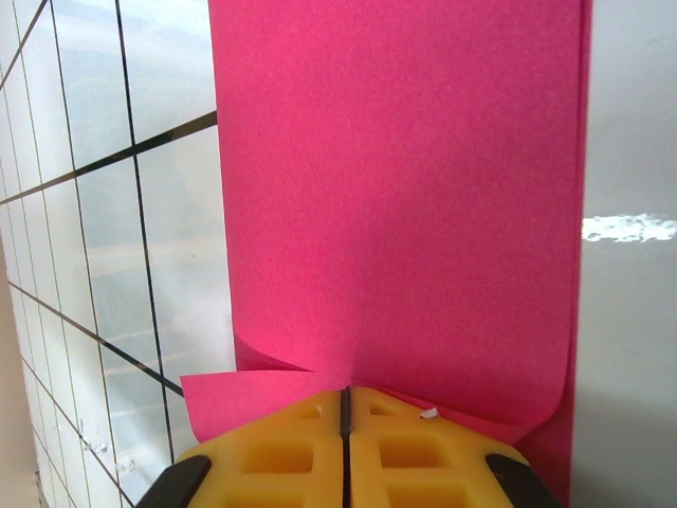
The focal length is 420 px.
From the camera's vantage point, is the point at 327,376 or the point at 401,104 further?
the point at 327,376

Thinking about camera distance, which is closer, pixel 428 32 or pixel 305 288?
pixel 428 32

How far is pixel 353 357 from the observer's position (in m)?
0.093

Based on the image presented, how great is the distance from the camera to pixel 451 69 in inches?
2.66

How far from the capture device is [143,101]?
6.26 inches

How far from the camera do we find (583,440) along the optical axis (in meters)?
0.062

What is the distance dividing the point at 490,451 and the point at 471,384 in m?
0.012

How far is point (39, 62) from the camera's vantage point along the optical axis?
0.877 ft

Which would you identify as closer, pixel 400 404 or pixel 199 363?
pixel 400 404

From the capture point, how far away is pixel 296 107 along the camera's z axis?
0.095 metres

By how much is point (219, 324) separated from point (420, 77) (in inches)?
3.99

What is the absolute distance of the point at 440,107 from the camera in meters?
0.070

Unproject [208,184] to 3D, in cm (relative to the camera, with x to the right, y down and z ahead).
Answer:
(-4.1, -2.3, 13.1)

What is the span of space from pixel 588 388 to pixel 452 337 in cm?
2.2

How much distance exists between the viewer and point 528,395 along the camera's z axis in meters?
0.067

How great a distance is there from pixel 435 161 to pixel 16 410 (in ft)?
2.407

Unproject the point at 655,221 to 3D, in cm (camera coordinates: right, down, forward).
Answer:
(4.0, -0.5, 5.2)
